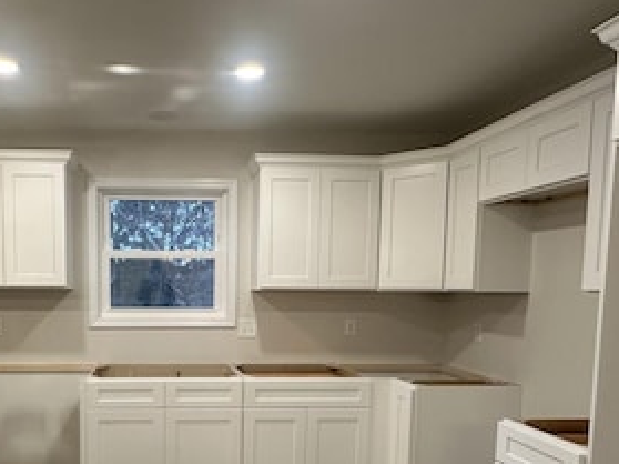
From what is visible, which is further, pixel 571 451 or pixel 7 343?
pixel 7 343

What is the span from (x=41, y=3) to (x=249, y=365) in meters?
2.60

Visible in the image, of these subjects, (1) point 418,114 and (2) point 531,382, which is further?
(1) point 418,114

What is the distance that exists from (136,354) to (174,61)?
79.3 inches

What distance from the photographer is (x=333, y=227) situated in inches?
151

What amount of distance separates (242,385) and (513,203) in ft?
6.01

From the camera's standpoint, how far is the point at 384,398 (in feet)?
11.2

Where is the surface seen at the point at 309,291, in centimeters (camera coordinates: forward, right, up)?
(405, -4, -47)

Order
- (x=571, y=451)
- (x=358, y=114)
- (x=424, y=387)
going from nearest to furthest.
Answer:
(x=571, y=451) < (x=424, y=387) < (x=358, y=114)

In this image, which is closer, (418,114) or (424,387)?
(424,387)

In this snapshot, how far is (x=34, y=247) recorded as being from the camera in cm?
328

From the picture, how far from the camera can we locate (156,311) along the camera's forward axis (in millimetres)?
3821

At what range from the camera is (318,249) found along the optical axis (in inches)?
149

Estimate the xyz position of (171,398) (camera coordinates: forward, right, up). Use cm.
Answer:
(312, -84, -102)

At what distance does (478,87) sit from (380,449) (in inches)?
83.5

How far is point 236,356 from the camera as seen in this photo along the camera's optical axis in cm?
387

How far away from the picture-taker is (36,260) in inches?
129

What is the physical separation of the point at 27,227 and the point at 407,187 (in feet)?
7.97

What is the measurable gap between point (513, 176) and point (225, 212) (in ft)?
5.89

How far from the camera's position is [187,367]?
3.67m

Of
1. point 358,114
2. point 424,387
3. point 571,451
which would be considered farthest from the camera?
point 358,114

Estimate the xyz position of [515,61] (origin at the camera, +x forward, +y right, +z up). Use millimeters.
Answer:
(3127, 906, 746)

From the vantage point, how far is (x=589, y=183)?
108 inches
